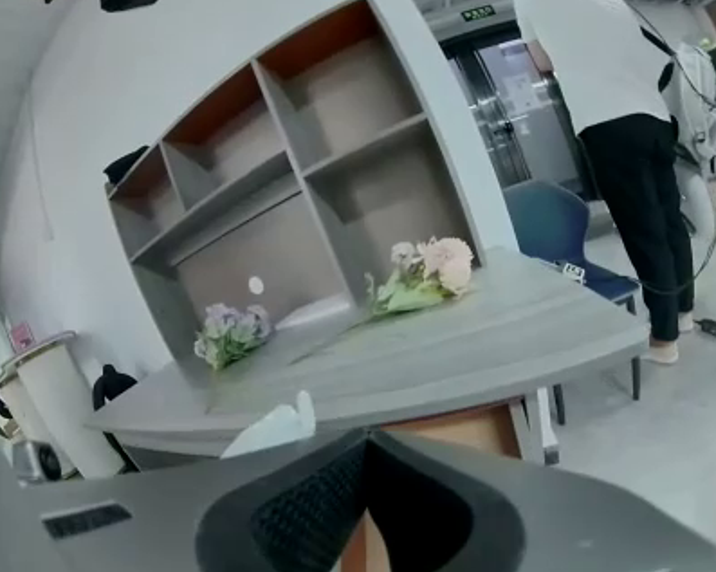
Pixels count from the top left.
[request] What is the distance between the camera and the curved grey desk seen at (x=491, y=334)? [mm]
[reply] 222
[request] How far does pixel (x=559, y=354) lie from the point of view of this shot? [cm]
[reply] 15.7
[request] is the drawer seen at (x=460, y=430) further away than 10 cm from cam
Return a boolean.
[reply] True
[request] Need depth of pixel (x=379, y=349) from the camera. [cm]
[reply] 29.2
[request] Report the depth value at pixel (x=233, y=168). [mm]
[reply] 656
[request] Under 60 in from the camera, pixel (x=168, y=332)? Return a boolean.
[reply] True
